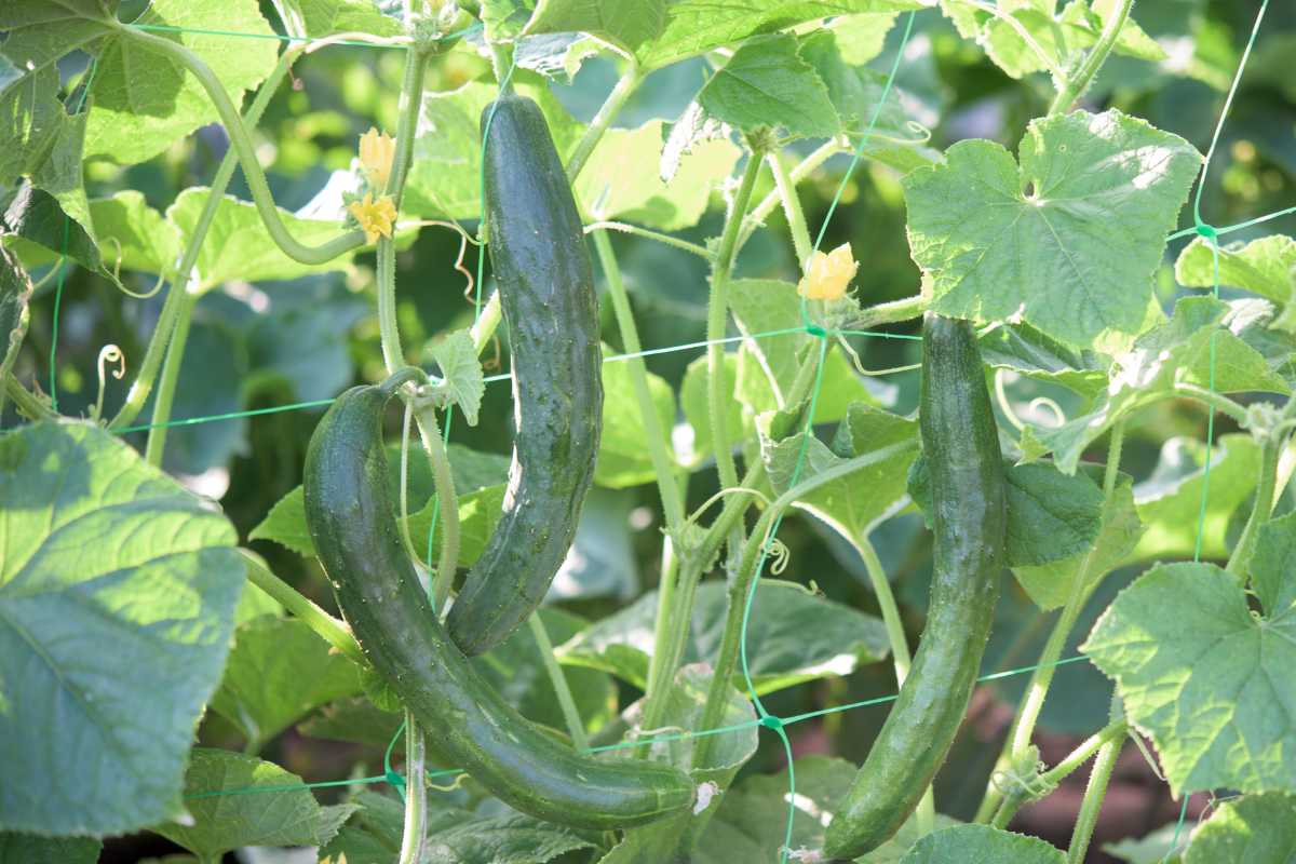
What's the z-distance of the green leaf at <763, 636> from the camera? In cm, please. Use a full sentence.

The z-distance from the camera to the green leaf at <763, 636> is 109.7 cm.

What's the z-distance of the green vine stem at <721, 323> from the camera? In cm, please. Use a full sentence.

The z-distance from the camera to the green vine stem at <721, 323> is 92.2 cm.

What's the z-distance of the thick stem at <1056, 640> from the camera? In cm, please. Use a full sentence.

The z-distance from the camera to the thick stem at <1056, 640> is 89.1 cm.

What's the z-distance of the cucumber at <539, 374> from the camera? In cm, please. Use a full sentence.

The z-distance from the camera to the cucumber at <539, 374> is 81.1 cm.

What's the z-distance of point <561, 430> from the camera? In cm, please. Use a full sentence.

The z-distance from the camera to point <561, 430> is 81.3 cm.

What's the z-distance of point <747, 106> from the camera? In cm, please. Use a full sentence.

The z-distance from the camera to point <747, 106> is 83.9 cm.

